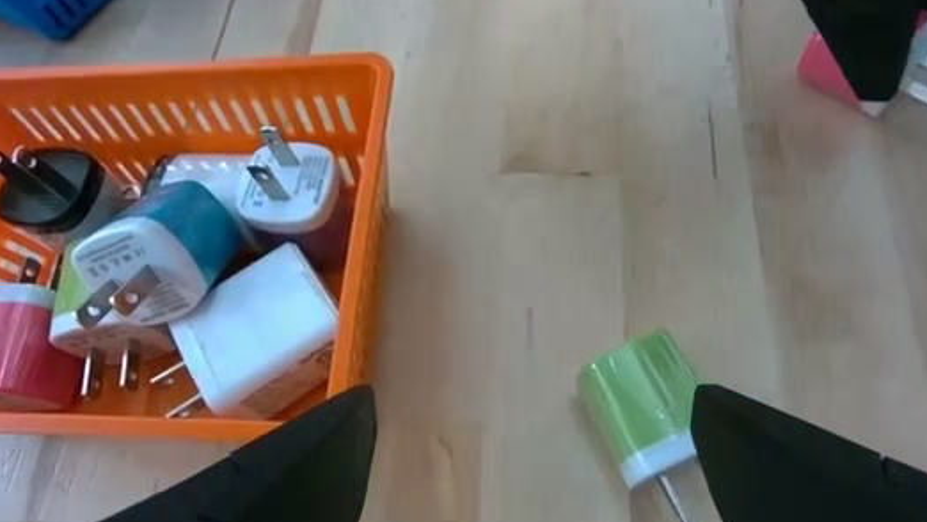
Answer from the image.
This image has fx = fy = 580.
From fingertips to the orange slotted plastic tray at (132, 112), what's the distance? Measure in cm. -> Around 16.8cm.
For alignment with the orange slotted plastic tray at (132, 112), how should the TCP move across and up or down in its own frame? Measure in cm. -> Left by 12.6cm and up by 5.1cm.
